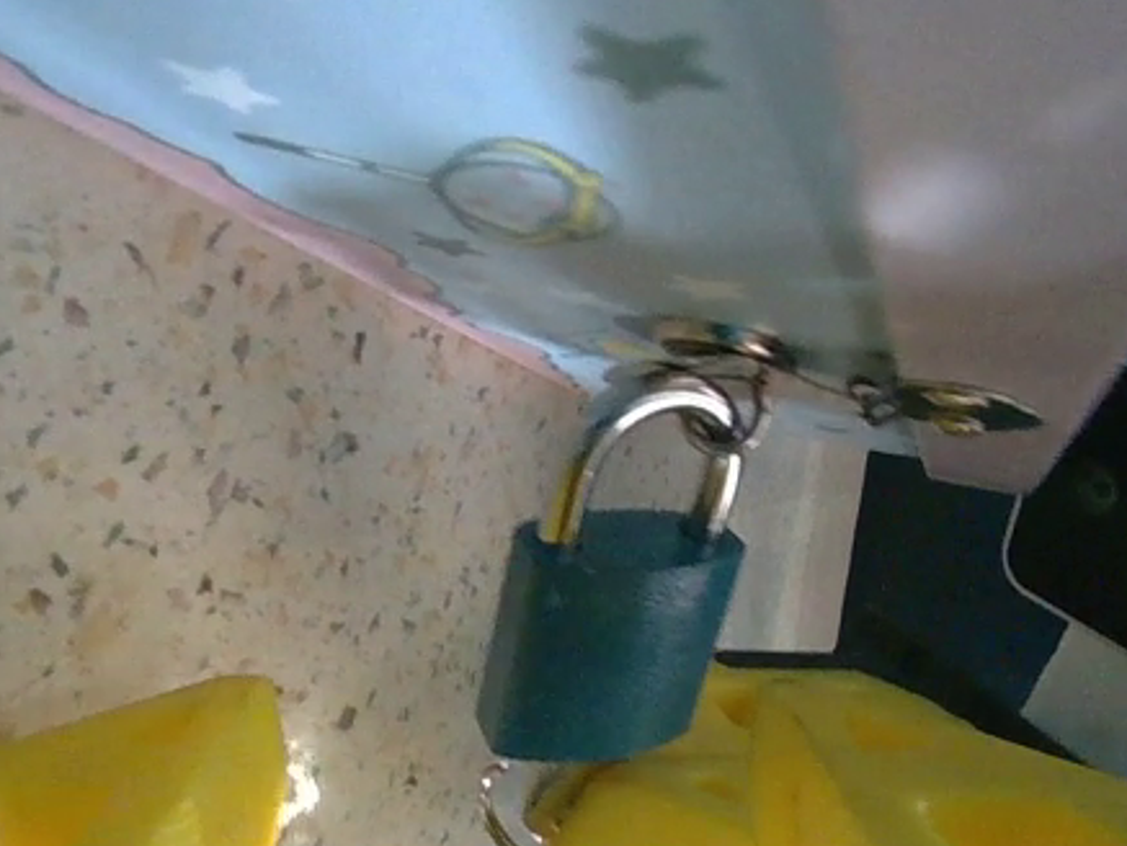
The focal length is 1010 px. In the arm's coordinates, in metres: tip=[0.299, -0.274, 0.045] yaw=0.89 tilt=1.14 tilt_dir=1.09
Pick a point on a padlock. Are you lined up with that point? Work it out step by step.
Padlock: pixel (612, 594)
Going straight down, the gripper lands at: (241, 646)
Error right in the image: about 0.012 m
Error up in the image: about 0.009 m
Image right, in the arm's axes = (cos(yaw), sin(yaw)) = (cos(0.89), sin(0.89)) = (0.629, 0.777)
Image up, in the arm's axes = (-sin(yaw), cos(yaw)) = (-0.777, 0.629)
Move = error right * image right + error up * image up = 0.012 * (0.629, 0.777) + 0.009 * (-0.777, 0.629) = (0.001, 0.015) m
Target = tip + move = (0.299, -0.274) + (0.001, 0.015) = (0.300, -0.259) m
Length of the move = sqrt(0.001^2 + 0.015^2) = 0.015 m
Lined up (within 0.02 m)? 0.015 < 0.02, so yes
